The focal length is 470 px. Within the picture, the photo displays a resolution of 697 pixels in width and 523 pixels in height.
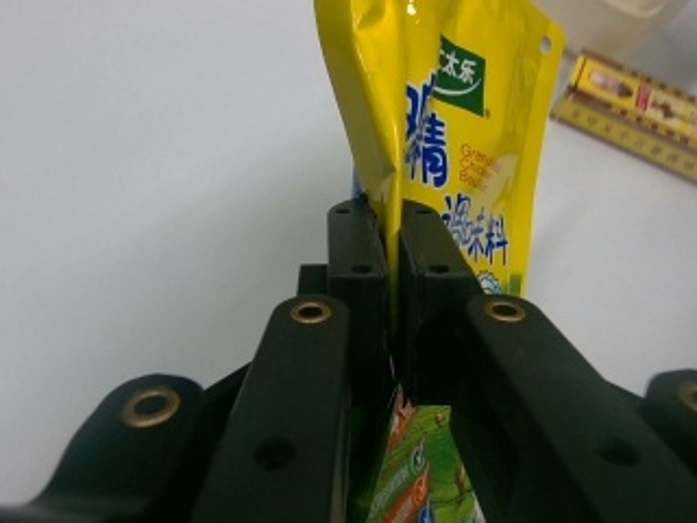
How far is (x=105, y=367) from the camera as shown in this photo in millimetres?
206

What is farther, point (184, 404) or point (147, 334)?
point (147, 334)

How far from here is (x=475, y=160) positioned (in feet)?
0.464

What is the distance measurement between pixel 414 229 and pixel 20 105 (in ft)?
0.915

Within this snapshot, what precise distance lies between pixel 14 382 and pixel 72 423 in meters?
0.032

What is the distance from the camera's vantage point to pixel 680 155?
31.5 centimetres

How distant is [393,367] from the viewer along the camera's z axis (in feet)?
0.310

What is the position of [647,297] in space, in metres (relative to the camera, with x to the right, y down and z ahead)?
(0.173, 0.021, 0.272)

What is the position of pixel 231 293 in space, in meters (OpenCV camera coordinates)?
(-0.057, 0.016, 0.233)

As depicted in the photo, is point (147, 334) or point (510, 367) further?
point (147, 334)

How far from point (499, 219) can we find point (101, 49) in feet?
0.932

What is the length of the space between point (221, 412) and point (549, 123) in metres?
0.334

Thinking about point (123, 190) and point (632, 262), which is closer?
point (123, 190)

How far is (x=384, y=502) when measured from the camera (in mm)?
106

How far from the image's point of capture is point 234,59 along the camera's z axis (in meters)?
0.318

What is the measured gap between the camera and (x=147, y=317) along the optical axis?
220mm

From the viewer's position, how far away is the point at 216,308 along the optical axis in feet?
0.748
